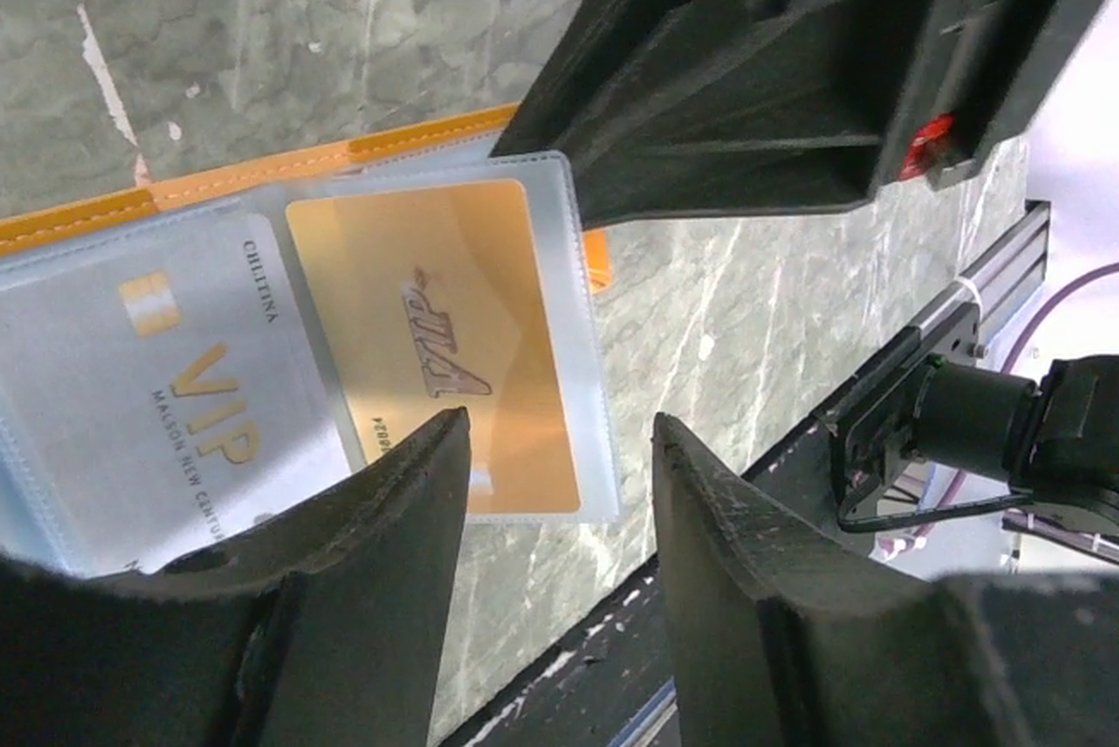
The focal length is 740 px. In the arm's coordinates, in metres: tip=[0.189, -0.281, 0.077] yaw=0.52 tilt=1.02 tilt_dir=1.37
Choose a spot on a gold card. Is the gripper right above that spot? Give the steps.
Gold card: at (417, 258)
Spot straight below the gripper: (459, 395)
Offset right in the picture ≈ -0.009 m
Offset up in the picture ≈ 0.032 m
Picture right, in the arm's axes = (cos(yaw), sin(yaw)) = (cos(0.52), sin(0.52)) = (0.868, 0.497)
Picture up, in the arm's axes = (-sin(yaw), cos(yaw)) = (-0.497, 0.868)
Move = offset right · picture right + offset up · picture up = -0.009 · (0.868, 0.497) + 0.032 · (-0.497, 0.868) = (-0.024, 0.023) m
New position = tip + move = (0.189, -0.281) + (-0.024, 0.023) = (0.165, -0.258) m
Distance to move = √((-0.024)² + 0.023²) = 0.033 m
Lined up (within 0.02 m)? 0.033 ≥ 0.02, so no
